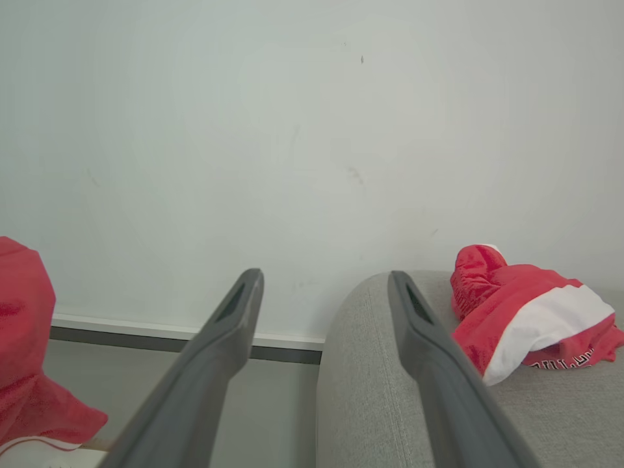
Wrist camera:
What's the z-distance of point x=169, y=67 from the camera? Tell me briefly.
Answer: The depth is 473mm.
what is distance of point x=576, y=231 to the camera
Tell me briefly.
Answer: Looks like 552mm.
Please compute the straight-line distance between point x=603, y=164 and point x=330, y=160. Tell me briefly.
Answer: They're about 460mm apart.
Can you tell how far point x=442, y=28 is from the camera? Tell me briefly.
Answer: It's roughly 440mm from the lens.
I want to know how far point x=442, y=28 is from point x=215, y=242. Tell me briefly.
Answer: Somewhere around 484mm.
